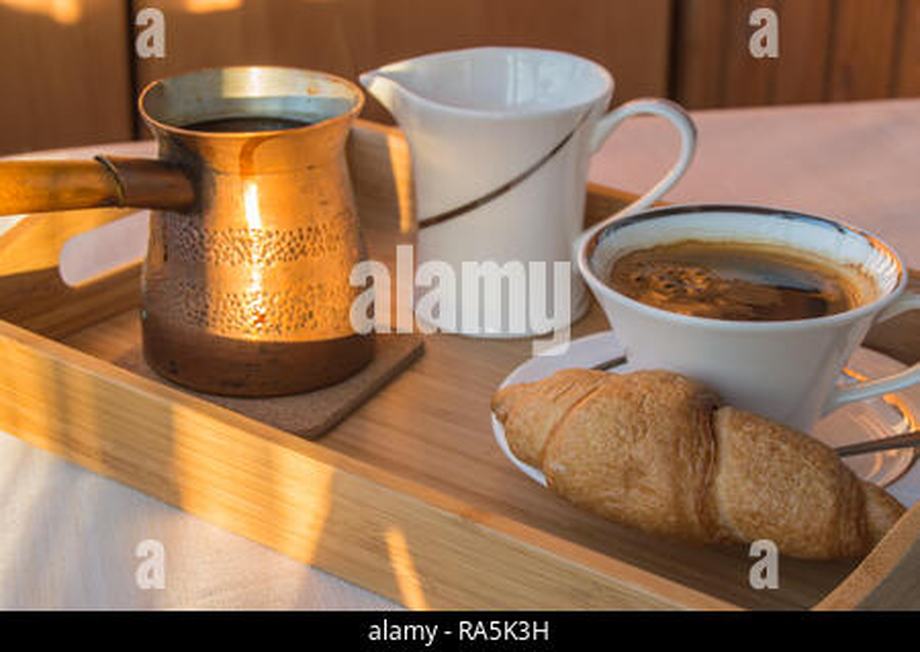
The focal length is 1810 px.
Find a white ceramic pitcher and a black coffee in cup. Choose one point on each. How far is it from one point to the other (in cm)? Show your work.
White ceramic pitcher: pixel (508, 166), depth ~ 63.8 cm
Black coffee in cup: pixel (739, 281), depth ~ 58.7 cm
Gap in the image plane ~ 8.4 cm
Depth gap = 63.8 - 58.7 = 5.1 cm
Distance = sqrt(gap in the image plane**2 + depth gap**2) = sqrt(8.4**2 + 5.1**2) = 9.8 cm
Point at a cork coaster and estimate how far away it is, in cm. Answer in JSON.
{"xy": [315, 401], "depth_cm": 61.2}
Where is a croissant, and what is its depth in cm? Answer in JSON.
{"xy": [690, 464], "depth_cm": 52.2}
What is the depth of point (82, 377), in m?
0.569
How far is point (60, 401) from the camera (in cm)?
58.0
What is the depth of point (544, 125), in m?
0.629
